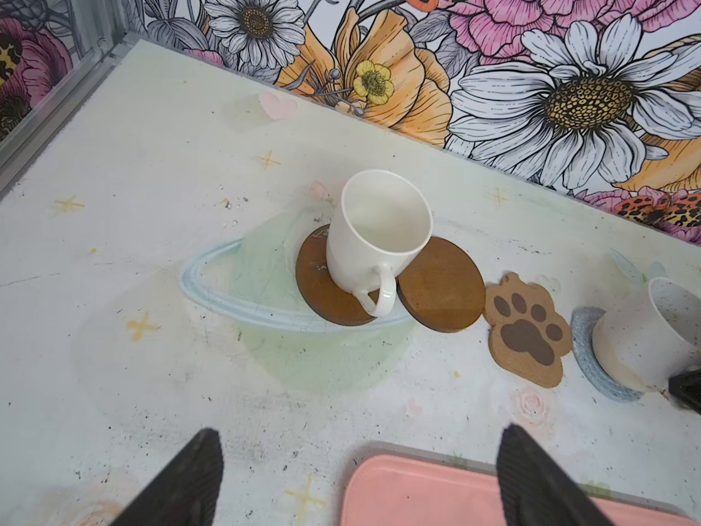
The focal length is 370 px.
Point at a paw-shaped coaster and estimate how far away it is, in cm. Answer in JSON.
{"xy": [532, 332], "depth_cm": 43.1}
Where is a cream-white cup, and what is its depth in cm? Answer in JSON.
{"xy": [381, 219], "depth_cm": 36.3}
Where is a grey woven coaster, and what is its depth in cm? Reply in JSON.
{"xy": [584, 316], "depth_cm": 47.3}
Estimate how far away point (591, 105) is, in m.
0.504
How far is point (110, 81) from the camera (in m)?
0.434
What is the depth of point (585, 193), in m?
0.626
